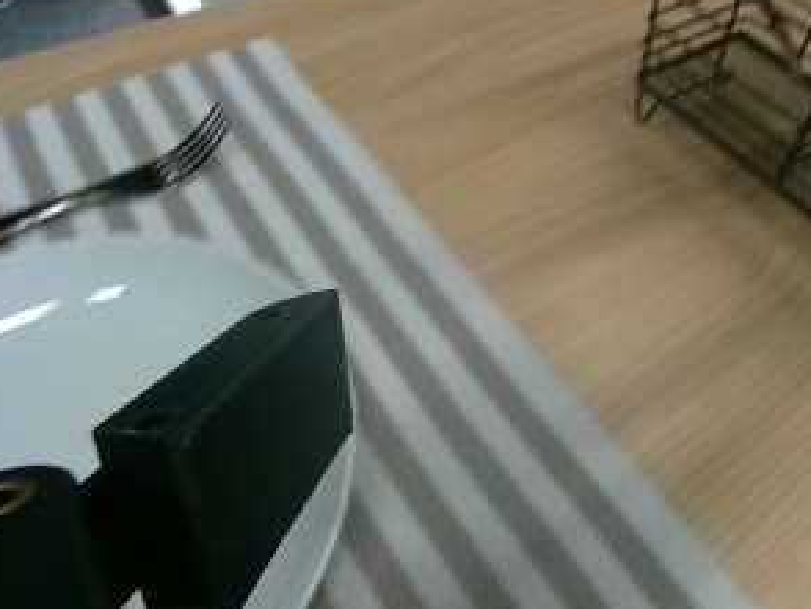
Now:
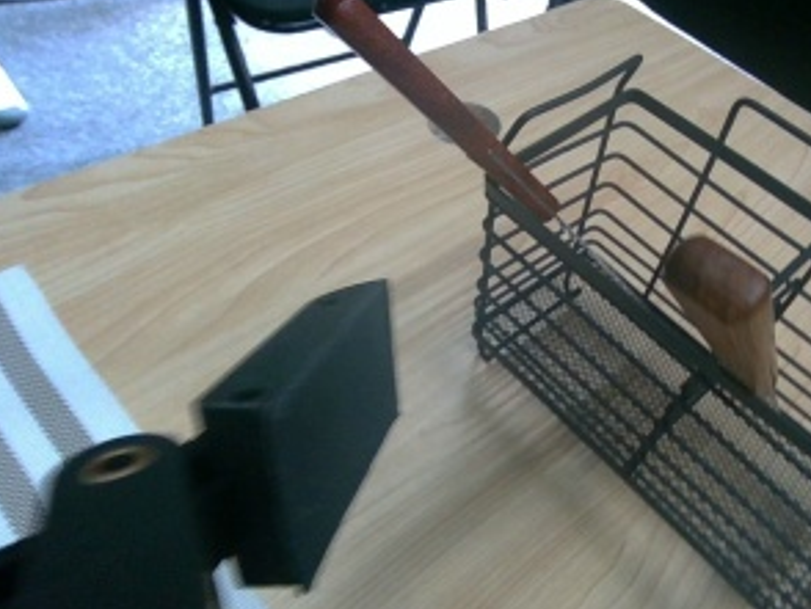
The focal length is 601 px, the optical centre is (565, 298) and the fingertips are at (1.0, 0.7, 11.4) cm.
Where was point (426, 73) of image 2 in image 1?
out of view
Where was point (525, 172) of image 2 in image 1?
out of view
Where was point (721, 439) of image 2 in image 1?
out of view
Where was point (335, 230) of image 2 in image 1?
[510, 26]
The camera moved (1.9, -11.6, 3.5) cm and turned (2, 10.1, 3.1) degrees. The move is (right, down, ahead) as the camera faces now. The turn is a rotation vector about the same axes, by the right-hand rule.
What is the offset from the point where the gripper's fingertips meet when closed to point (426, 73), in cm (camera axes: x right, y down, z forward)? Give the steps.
Same point in image 1: out of view, so can't triangulate
Estimated depth ≈ 15.6 cm
Right of the camera = (x - centre x) · depth / focal length = (426 - 565) · 15.6 / 601 = -3.6 cm
Down from the camera = (y - centre y) · depth / focal length = (73 - 298) · 15.6 / 601 = -5.8 cm
From the fingertips = (right, down, depth) - fingertips = (-3.6, -5.8, 15.6) - (1.0, 0.7, 11.4) = (-4.6, -6.5, 4.2) cm
Would closing now pinch that exact spot? no
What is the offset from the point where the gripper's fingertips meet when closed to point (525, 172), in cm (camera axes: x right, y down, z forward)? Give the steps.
Same point in image 1: out of view, so can't triangulate
Estimated depth ≈ 19.2 cm
Right of the camera = (x - centre x) · depth / focal length = (525 - 565) · 19.2 / 601 = -1.3 cm
Down from the camera = (y - centre y) · depth / focal length = (172 - 298) · 19.2 / 601 = -4.0 cm
From the fingertips = (right, down, depth) - fingertips = (-1.3, -4.0, 19.2) - (1.0, 0.7, 11.4) = (-2.3, -4.7, 7.8) cm
Would closing now pinch that exact spot? no
